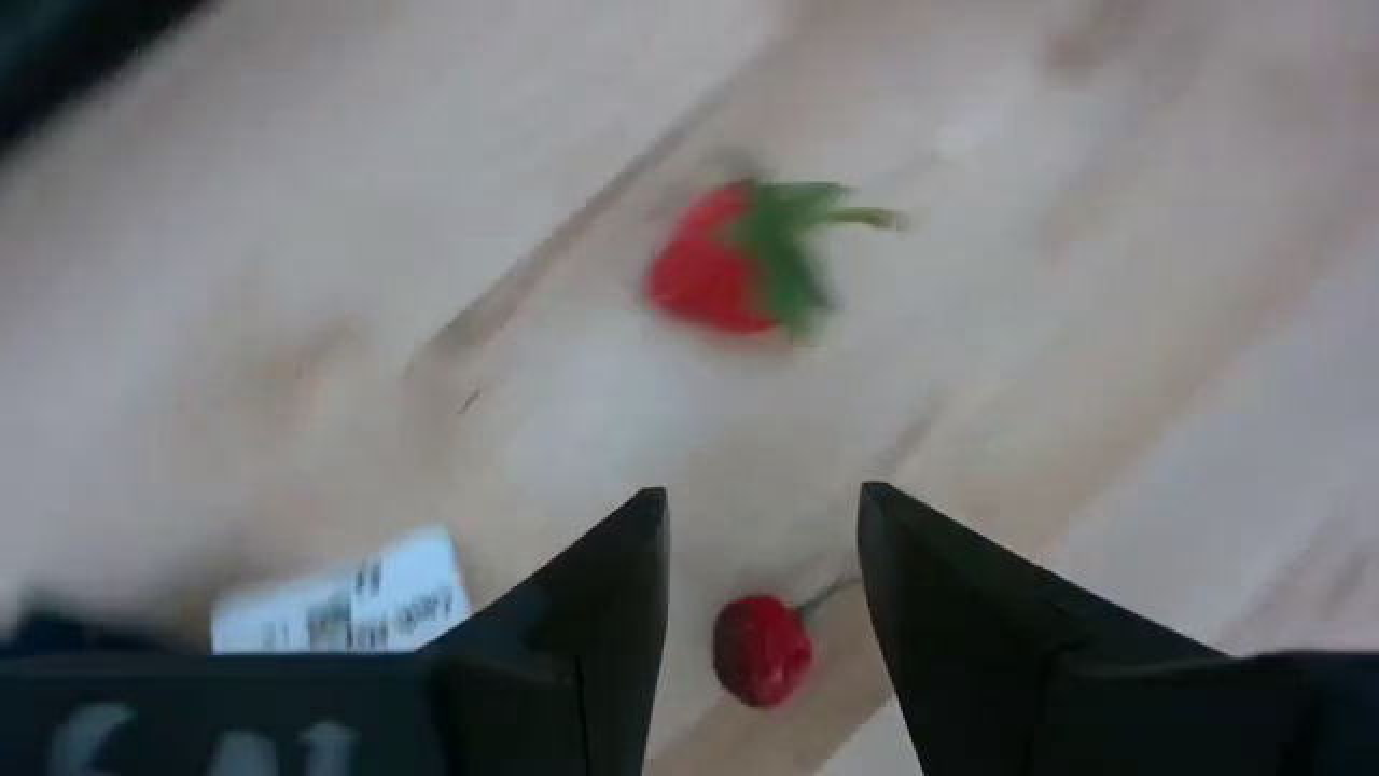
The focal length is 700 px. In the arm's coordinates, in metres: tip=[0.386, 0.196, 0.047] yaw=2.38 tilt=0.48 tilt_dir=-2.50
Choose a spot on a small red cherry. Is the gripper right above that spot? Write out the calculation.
Small red cherry: pixel (759, 645)
Going straight down, the gripper lands at: (723, 506)
Error right in the image ≈ 0.005 m
Error up in the image ≈ -0.027 m
Image right, in the arm's axes = (cos(yaw), sin(yaw)) = (cos(2.38), sin(2.38)) = (-0.724, 0.690)
Image up, in the arm's axes = (-sin(yaw), cos(yaw)) = (-0.690, -0.724)
Move = error right · image right + error up · image up = 0.005 · (-0.724, 0.690) + (-0.027) · (-0.690, -0.724) = (0.015, 0.023) m
Goal = tip + move = (0.386, 0.196) + (0.015, 0.023) = (0.401, 0.219) m
Length of the move = √(0.015² + 0.023²) = 0.027 m
Lined up (within 0.02 m)? 0.027 ≥ 0.02, so no
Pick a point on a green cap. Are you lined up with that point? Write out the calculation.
Green cap: pixel (785, 259)
Going straight down, the gripper lands at: (723, 506)
Error right in the image ≈ 0.008 m
Error up in the image ≈ 0.046 m
Image right, in the arm's axes = (cos(yaw), sin(yaw)) = (cos(2.38), sin(2.38)) = (-0.724, 0.690)
Image up, in the arm's axes = (-sin(yaw), cos(yaw)) = (-0.690, -0.724)
Move = error right · image right + error up · image up = 0.008 · (-0.724, 0.690) + 0.046 · (-0.690, -0.724) = (-0.038, -0.028) m
Goal = tip + move = (0.386, 0.196) + (-0.038, -0.028) = (0.348, 0.168) m
Length of the move = √((-0.038)² + (-0.028)²) = 0.047 m
Lined up (within 0.02 m)? 0.047 ≥ 0.02, so no
